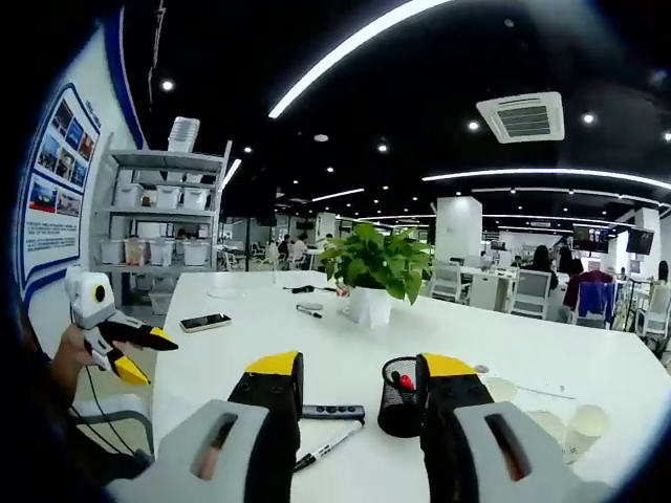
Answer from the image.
> ok so the spot at x=409, y=216 and the spot at x=480, y=392, which one is further away from the camera in this shot
The spot at x=409, y=216 is deeper.
> If you measured straight from the spot at x=393, y=322 to the spot at x=321, y=378 with a ruler, what would you get? I need it in cm.
That's roughly 42.0 centimetres.
> How much is the distance from the spot at x=480, y=392 to the spot at x=457, y=169? I need it in cm.
About 460.9 centimetres.
> So how far is the spot at x=539, y=275 from the spot at x=409, y=216? I need it in cm.
Roughly 353.5 centimetres.
> Does the spot at x=539, y=275 lie beyond 100 centimetres of the camera? Answer yes or no.
Yes.
